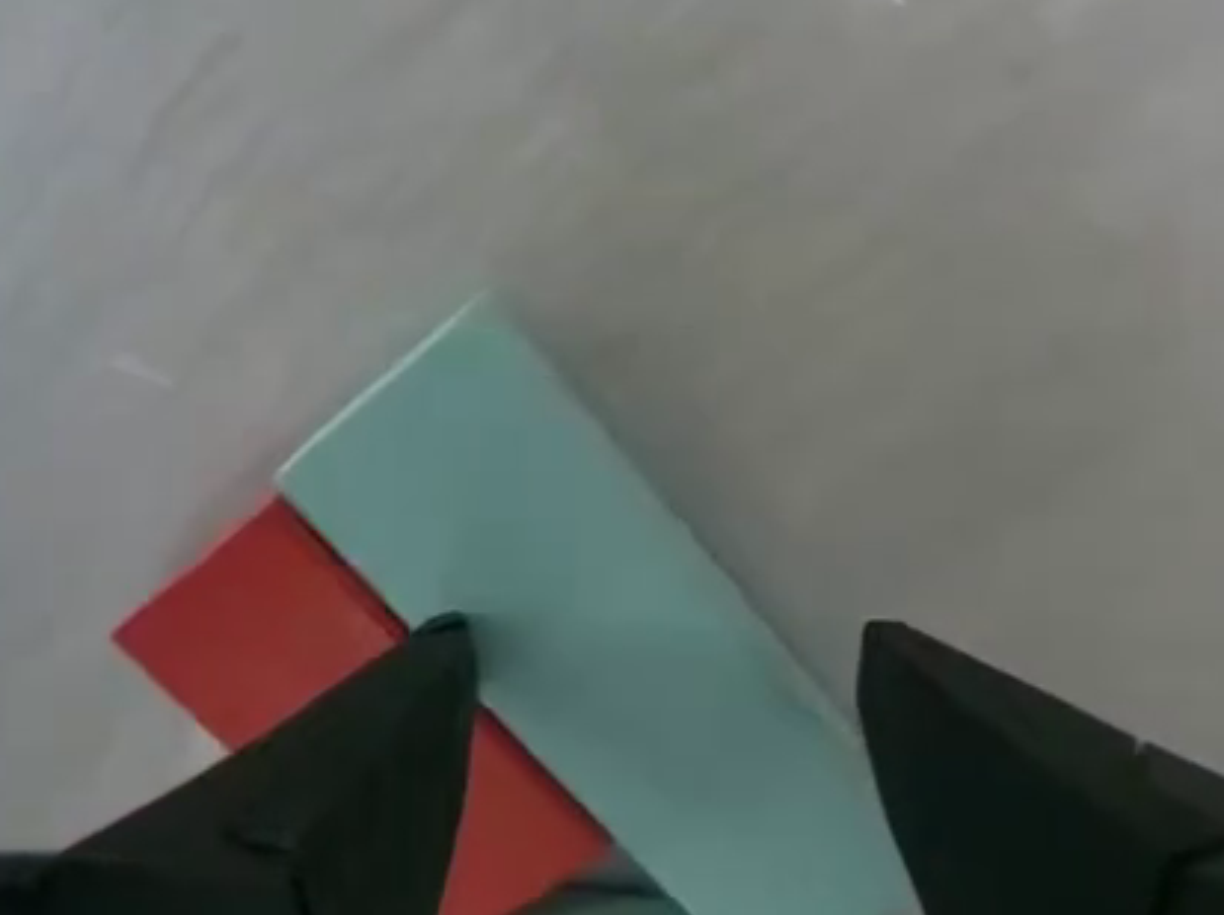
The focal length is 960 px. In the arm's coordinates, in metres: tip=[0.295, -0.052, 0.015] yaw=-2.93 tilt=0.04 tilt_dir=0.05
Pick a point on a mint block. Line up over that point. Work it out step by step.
Mint block: pixel (606, 661)
Where the gripper would land: (672, 659)
Offset right in the picture: about -0.007 m
Offset up in the picture: about 0.000 m
Picture right, in the arm's axes = (cos(yaw), sin(yaw)) = (cos(-2.93), sin(-2.93)) = (-0.978, -0.210)
Picture up, in the arm's axes = (-sin(yaw), cos(yaw)) = (0.210, -0.978)
Move = offset right * picture right + offset up * picture up = -0.007 * (-0.978, -0.210) + 0.000 * (0.210, -0.978) = (0.007, 0.001) m
Target = tip + move = (0.295, -0.052) + (0.007, 0.001) = (0.302, -0.051) m
Length of the move = sqrt(0.007^2 + 0.001^2) = 0.007 m
Lined up before moving (within 0.02 m)? 0.007 < 0.02, so yes
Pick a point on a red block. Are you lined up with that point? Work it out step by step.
Red block: pixel (294, 661)
Where the gripper would land: (672, 659)
Offset right in the picture: about -0.043 m
Offset up in the picture: about -0.001 m
Picture right, in the arm's axes = (cos(yaw), sin(yaw)) = (cos(-2.93), sin(-2.93)) = (-0.978, -0.210)
Picture up, in the arm's axes = (-sin(yaw), cos(yaw)) = (0.210, -0.978)
Move = offset right * picture right + offset up * picture up = -0.043 * (-0.978, -0.210) + (-0.001) * (0.210, -0.978) = (0.042, 0.010) m
Target = tip + move = (0.295, -0.052) + (0.042, 0.010) = (0.337, -0.042) m
Length of the move = sqrt(0.042^2 + 0.010^2) = 0.043 m
Lined up (within 0.02 m)? 0.043 >= 0.02, so no
